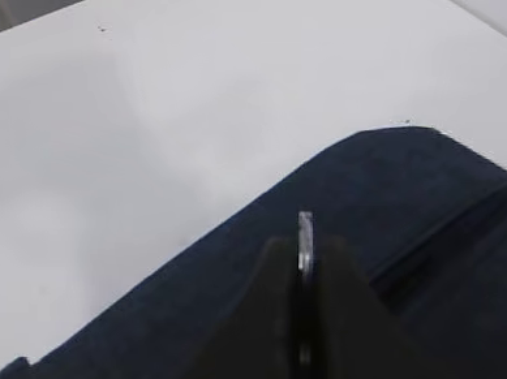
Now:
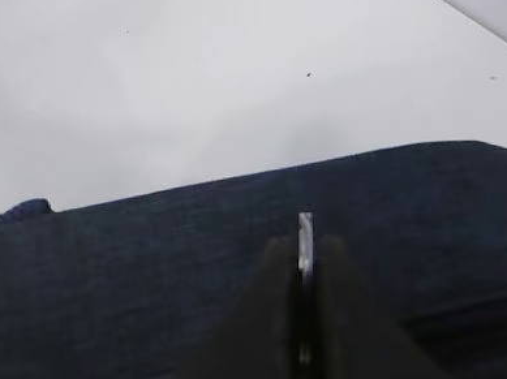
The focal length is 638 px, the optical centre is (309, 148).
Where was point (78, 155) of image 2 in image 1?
[183, 189]
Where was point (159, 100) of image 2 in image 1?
[259, 140]
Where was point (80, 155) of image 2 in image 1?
[184, 189]
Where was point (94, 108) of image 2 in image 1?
[195, 144]
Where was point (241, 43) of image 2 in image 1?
[337, 88]
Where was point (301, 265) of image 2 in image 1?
on the gripper
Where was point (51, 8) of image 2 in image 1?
[146, 48]
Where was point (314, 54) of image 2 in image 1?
[411, 102]
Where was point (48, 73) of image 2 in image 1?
[148, 109]
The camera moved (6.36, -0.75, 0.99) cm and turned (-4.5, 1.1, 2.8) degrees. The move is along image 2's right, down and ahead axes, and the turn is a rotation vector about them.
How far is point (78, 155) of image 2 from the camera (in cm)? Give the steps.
In image 1: (183, 189)
Lens distortion: small
Without the rotation = (183, 189) rotated by (4.5, -1.1, -2.8) degrees = (171, 145)
Disparity in x = 171 − 78 = 93 px
Pixels from centre = 171 − 309 = -138 px
Depth = (focal length × move right − pixels from centre × move ahead) / disparity = (638 × 6.36 − (-138) × 0.99) / 93 = (4057.68 − (-136.62)) / 93 = 4194.3 / 93 = 45.1 cm
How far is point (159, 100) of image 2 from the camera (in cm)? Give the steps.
In image 1: (259, 140)
Lens distortion: small
Without the rotation = (259, 140) rotated by (4.5, -1.1, -2.8) degrees = (245, 92)
Disparity in x = 245 − 159 = 86 px
Pixels from centre = 245 − 309 = -64 px
Depth = (focal length × move right − pixels from centre × move ahead) / disparity = (638 × 6.36 − (-64) × 0.99) / 86 = (4057.68 − (-63.36)) / 86 = 4121.04 / 86 = 47.9 cm
